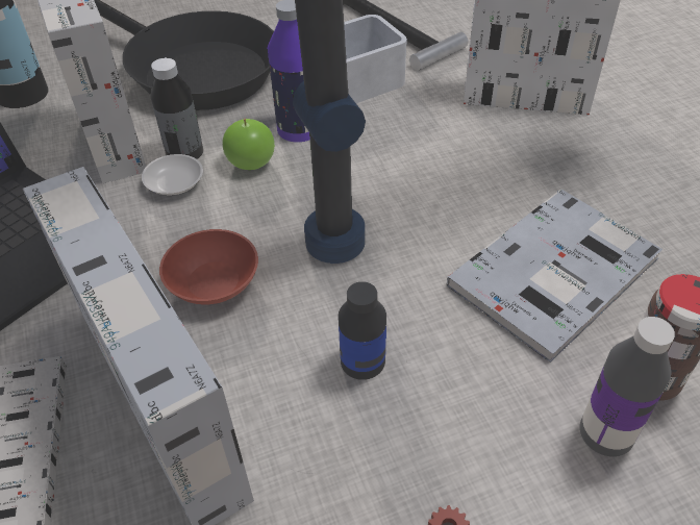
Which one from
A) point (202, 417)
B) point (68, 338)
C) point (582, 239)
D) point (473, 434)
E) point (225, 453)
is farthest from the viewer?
point (582, 239)

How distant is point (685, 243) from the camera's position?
887 millimetres

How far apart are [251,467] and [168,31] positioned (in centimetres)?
78.7

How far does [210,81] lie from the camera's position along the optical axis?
3.734 ft

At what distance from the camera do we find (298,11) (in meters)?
0.657

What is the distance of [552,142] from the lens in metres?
1.029

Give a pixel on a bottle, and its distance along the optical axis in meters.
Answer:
[286, 72], 0.954 meters

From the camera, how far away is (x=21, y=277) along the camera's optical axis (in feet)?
2.808

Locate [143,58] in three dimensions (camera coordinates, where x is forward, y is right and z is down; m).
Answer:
(1.158, -0.328, -0.324)

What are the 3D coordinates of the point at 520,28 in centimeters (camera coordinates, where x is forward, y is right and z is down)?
(98.9, 23.8, -32.7)

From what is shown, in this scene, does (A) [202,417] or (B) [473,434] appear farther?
(B) [473,434]

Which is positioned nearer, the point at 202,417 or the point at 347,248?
the point at 202,417

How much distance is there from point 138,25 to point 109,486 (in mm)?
774

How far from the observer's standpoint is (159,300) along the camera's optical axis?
587mm

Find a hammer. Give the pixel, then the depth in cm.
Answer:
(415,36), 119.1 cm

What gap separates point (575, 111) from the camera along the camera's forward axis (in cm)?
107.2

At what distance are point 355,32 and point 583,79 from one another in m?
0.361

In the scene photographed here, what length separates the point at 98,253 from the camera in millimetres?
624

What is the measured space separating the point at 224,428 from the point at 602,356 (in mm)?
430
